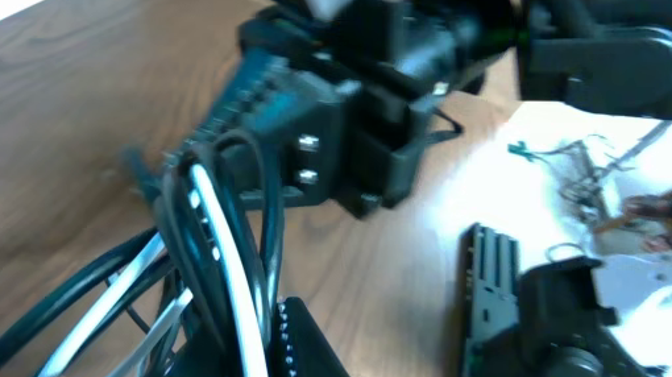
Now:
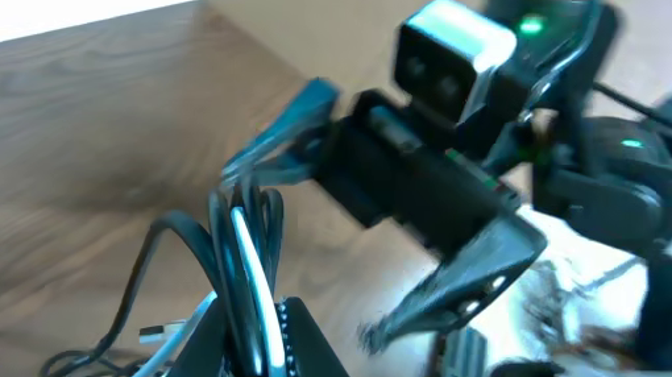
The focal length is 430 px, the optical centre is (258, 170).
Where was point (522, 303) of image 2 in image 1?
[557, 190]
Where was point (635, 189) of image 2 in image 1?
[648, 28]
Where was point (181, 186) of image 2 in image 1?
[157, 157]
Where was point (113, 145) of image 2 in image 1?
[76, 131]
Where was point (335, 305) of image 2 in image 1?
[346, 239]
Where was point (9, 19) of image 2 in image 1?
out of view
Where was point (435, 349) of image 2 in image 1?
[462, 264]
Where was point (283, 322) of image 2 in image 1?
on the gripper
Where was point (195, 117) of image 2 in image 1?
[160, 81]
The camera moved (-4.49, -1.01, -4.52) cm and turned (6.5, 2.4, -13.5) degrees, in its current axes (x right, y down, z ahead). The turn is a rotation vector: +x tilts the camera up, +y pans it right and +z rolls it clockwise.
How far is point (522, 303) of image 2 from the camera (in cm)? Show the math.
In image 1: (557, 190)
Lens distortion: small
Corrected for the turn = (557, 190) rotated by (-6.5, -2.4, 13.5) degrees = (519, 305)
Disparity in x = 519 - 522 = -3 px, too small to triangulate
Depth by eye: about 227.6 cm
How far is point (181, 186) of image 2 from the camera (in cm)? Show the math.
In image 1: (157, 157)
Lens distortion: small
Corrected for the turn = (157, 157) rotated by (-6.5, -2.4, 13.5) degrees = (138, 180)
Disparity in x = 138 - 181 = -43 px
Pixels from centre = 138 - 258 = -120 px
Depth = (focal length * move right - pixels from centre * move ahead) / disparity = (430 * (-4.49) - (-120) * (-4.52)) / (-43) = (-1930.7 - 542.4) / (-43) = -2473.1 / (-43) = 57.5 cm
